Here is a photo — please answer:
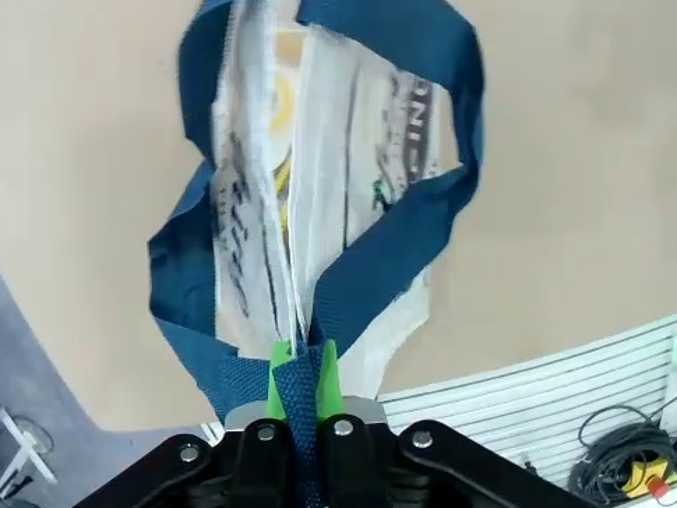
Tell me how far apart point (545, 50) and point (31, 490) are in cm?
312.5

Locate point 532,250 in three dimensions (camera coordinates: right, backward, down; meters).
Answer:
(0.200, -0.497, -0.003)

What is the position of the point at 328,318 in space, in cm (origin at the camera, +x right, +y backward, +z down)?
(-0.3, -14.2, 1.8)

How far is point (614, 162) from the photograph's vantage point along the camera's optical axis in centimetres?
45.0

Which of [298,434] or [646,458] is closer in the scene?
[298,434]

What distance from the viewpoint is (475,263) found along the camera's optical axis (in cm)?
50.7

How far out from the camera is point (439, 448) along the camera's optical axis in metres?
0.102

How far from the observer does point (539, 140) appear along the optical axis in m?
0.446

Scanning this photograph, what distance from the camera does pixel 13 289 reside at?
55.1 centimetres

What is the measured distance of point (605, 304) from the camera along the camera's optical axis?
1.718 ft

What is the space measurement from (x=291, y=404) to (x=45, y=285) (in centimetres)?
55.0

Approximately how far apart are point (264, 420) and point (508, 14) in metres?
0.413

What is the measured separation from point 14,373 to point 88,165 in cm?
189.4

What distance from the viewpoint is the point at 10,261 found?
1.748 feet

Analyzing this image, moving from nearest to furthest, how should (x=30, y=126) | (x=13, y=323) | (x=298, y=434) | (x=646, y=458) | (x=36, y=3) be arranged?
(x=298, y=434), (x=36, y=3), (x=30, y=126), (x=646, y=458), (x=13, y=323)

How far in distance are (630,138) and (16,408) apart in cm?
249.7

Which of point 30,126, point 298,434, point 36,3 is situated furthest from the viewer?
point 30,126

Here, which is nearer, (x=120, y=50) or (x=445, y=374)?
(x=120, y=50)

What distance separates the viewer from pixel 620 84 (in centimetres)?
41.4

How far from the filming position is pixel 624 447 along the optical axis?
816 mm

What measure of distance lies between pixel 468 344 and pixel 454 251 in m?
0.120

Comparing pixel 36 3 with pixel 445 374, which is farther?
pixel 445 374

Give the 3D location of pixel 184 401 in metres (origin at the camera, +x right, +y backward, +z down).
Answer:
(-0.197, -0.614, 0.191)
